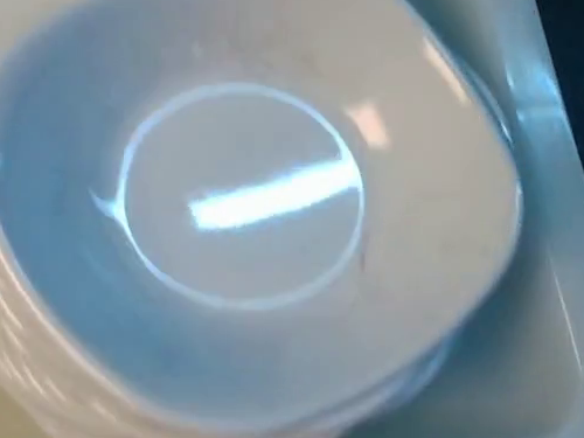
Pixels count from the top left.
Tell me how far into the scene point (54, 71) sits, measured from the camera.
26.0 cm.
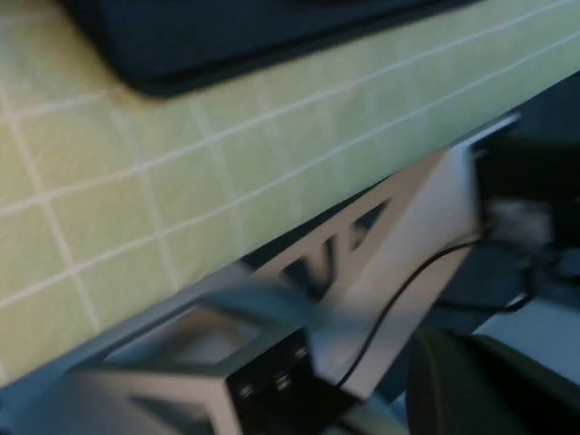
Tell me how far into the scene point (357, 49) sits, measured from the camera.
34.4 cm.
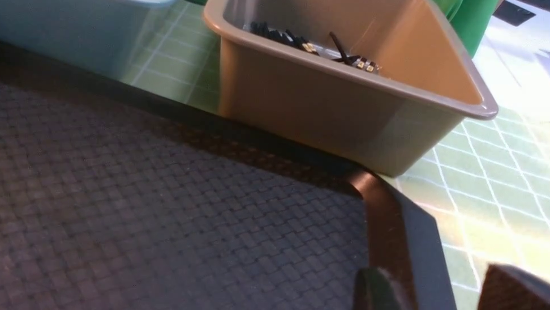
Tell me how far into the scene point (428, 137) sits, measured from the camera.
39.6 cm.
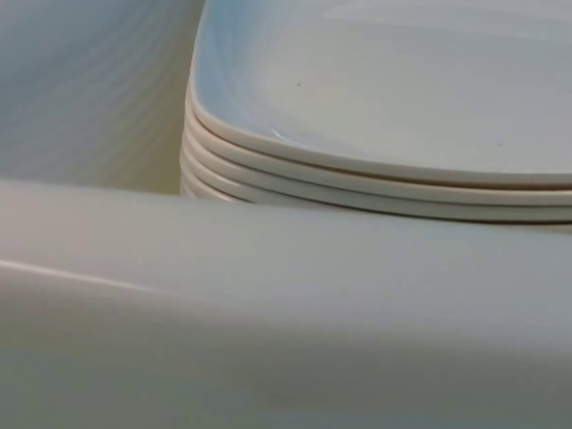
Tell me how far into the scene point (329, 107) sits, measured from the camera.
34.2 cm.
